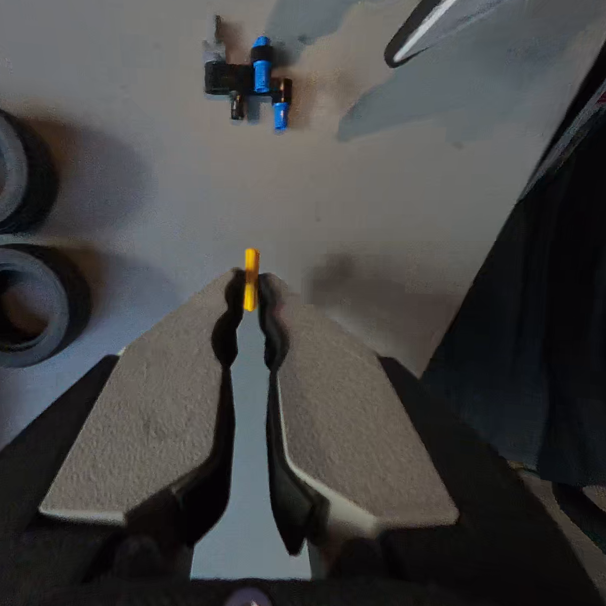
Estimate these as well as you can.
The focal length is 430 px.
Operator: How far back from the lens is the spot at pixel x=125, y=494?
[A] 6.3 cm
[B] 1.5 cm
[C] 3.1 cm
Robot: A
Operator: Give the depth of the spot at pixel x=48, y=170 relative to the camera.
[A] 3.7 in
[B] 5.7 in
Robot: B
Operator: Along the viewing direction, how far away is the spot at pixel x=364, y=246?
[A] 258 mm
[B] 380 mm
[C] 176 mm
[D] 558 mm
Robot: C
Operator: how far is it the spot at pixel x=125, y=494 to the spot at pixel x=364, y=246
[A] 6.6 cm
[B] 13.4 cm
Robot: B
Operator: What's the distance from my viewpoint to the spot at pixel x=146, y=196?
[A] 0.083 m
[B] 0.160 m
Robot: B
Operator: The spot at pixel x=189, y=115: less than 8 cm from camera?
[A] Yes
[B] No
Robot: B
